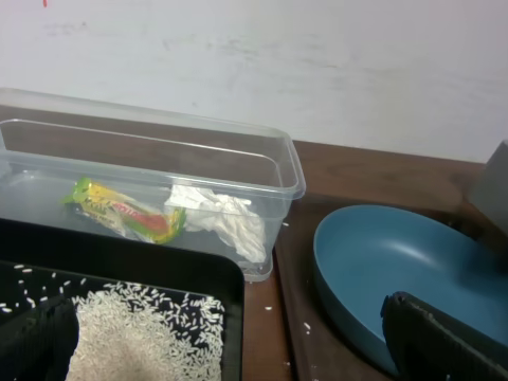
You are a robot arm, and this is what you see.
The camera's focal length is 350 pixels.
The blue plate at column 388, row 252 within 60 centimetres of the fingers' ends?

yes

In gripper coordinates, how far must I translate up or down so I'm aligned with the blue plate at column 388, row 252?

down by 15.6 centimetres

